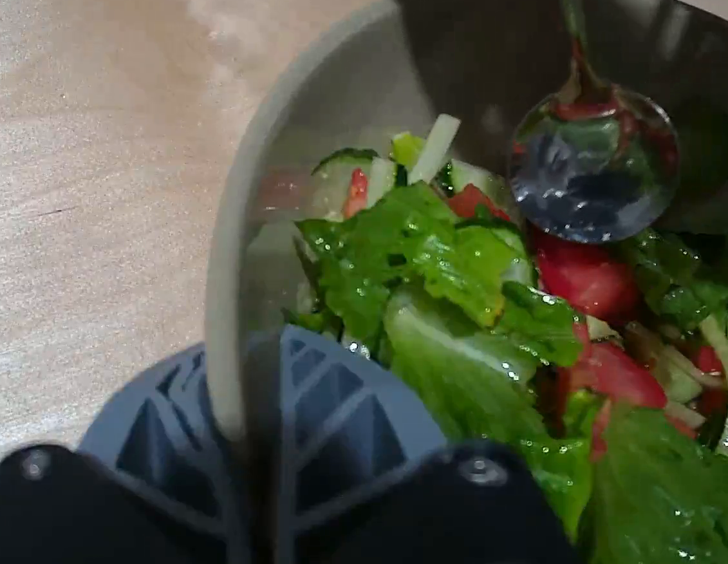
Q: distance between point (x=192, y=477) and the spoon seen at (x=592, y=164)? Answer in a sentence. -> The distance separating point (x=192, y=477) and the spoon seen at (x=592, y=164) is roughly 131 mm.
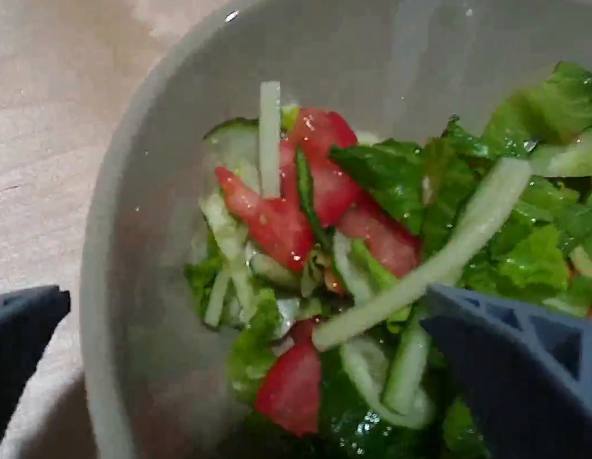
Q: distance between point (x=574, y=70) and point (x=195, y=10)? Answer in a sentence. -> The distance separating point (x=574, y=70) and point (x=195, y=10) is roughly 197 mm.
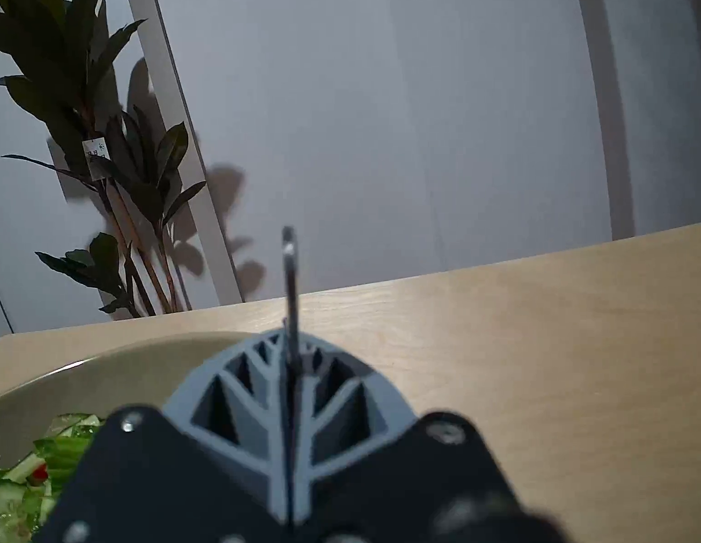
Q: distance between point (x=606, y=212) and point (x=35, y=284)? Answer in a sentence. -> The distance separating point (x=606, y=212) and point (x=35, y=284) is roughly 2308 mm.
